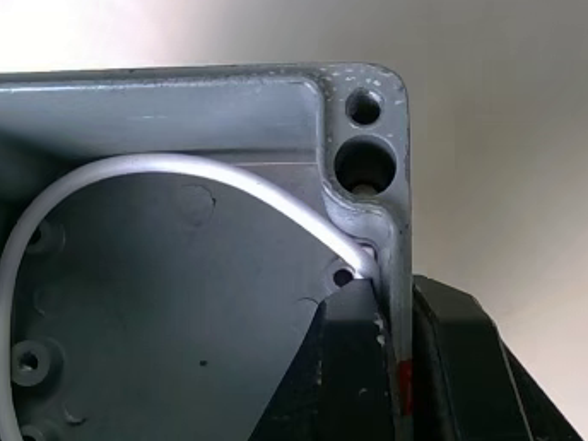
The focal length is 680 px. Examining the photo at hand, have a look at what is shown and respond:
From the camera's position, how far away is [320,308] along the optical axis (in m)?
0.087

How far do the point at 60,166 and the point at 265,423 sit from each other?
0.069 metres

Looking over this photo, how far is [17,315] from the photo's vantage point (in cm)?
11.7

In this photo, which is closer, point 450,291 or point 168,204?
point 450,291

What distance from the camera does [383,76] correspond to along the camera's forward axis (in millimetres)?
83

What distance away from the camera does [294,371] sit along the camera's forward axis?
0.243 feet

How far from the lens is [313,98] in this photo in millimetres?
85

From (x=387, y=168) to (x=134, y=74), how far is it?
0.034 metres

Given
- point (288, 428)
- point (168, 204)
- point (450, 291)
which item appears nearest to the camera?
point (288, 428)

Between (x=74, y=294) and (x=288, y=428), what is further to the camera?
(x=74, y=294)

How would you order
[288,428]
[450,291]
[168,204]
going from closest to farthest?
[288,428] < [450,291] < [168,204]

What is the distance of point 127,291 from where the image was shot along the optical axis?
0.374ft

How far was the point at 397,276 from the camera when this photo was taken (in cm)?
8.1

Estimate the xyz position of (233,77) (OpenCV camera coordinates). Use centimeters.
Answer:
(-0.7, -1.8, 8.4)

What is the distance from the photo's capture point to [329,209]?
8.7cm

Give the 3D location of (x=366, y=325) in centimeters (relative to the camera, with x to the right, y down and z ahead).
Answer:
(0.9, 1.3, 8.1)

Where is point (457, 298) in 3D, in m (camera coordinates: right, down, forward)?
(0.021, 0.010, 0.086)

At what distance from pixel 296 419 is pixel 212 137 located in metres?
0.051

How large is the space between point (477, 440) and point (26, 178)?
8.5 cm

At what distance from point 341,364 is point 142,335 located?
5.1 centimetres

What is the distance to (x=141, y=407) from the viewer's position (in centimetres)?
11.2

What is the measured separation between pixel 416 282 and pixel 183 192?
43 mm
